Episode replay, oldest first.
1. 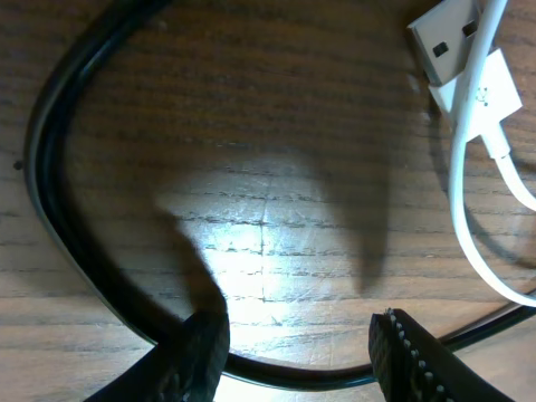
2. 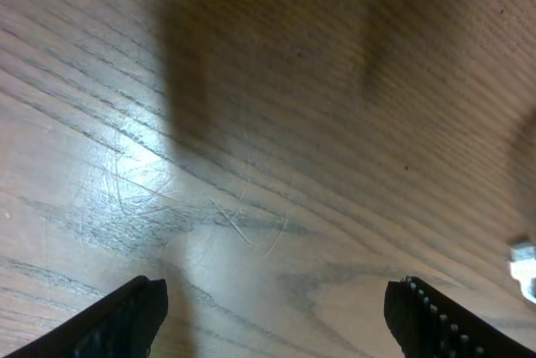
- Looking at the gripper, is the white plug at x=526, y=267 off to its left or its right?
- Right.
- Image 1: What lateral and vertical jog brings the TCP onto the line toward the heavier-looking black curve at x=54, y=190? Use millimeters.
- 45 millimetres left; 45 millimetres up.
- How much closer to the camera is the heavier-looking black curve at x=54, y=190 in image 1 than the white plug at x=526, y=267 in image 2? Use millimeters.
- 139 millimetres.
